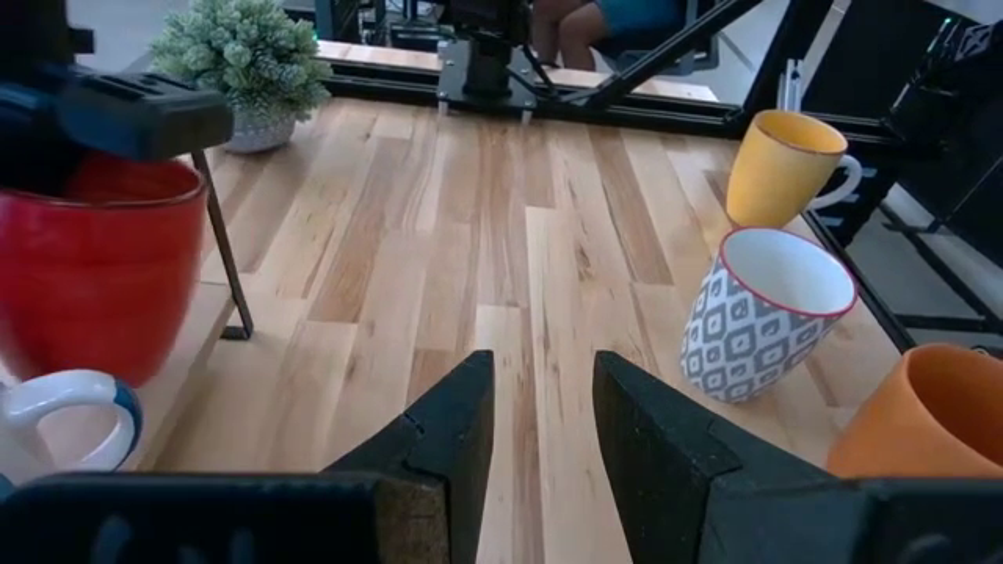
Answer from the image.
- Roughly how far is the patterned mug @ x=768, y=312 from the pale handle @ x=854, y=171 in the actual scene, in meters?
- 0.311 meters
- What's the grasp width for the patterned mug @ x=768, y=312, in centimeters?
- 7.9 centimeters
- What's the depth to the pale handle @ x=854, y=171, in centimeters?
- 50.2 centimeters
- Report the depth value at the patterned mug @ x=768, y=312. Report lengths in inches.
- 11.7 inches
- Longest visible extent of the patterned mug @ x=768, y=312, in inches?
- 5.0 inches
